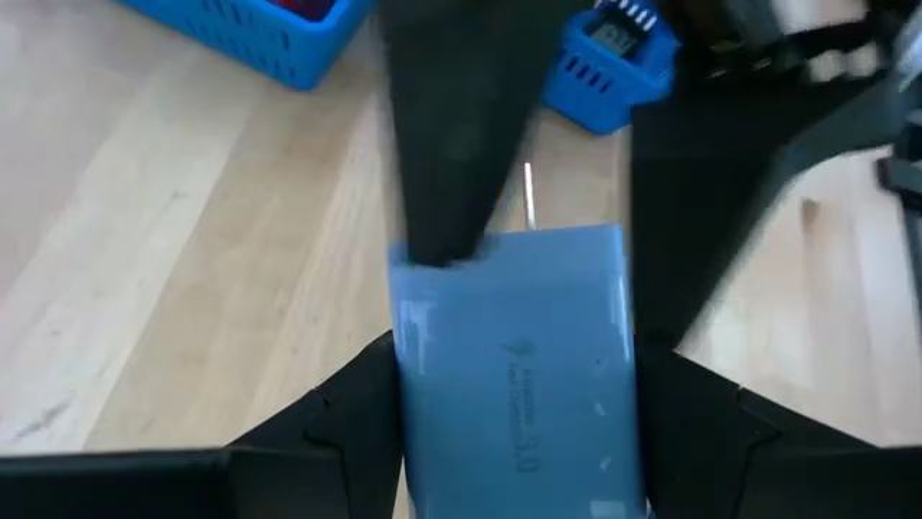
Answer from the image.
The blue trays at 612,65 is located 0.167 m from the end effector's fingertips.
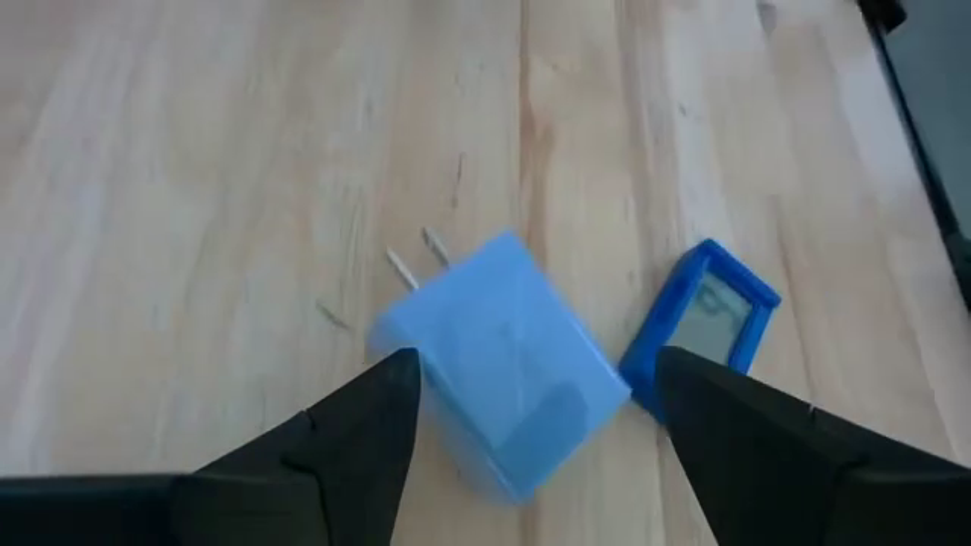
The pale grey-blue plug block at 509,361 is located 0.013 m from the end effector's fingertips.
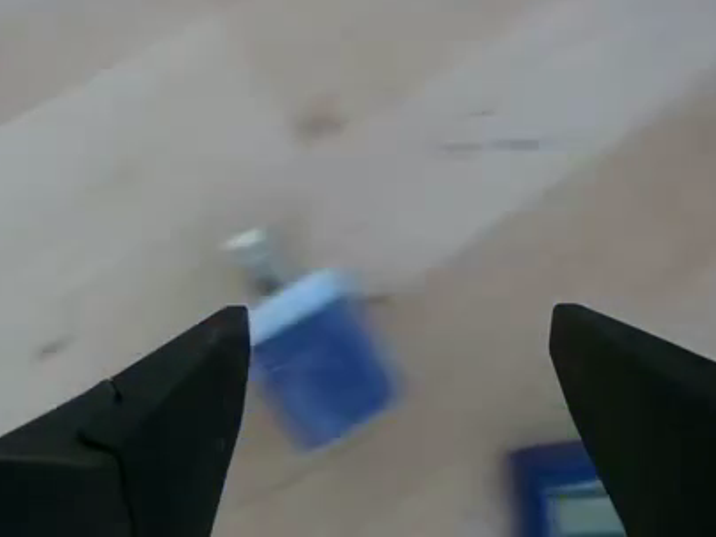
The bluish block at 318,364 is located 0.040 m from the end effector's fingertips.
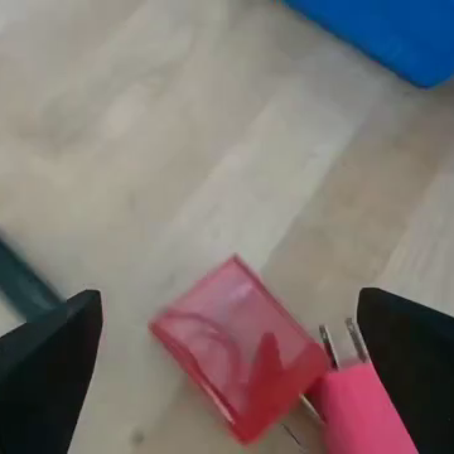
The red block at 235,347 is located 0.046 m from the end effector's fingertips.
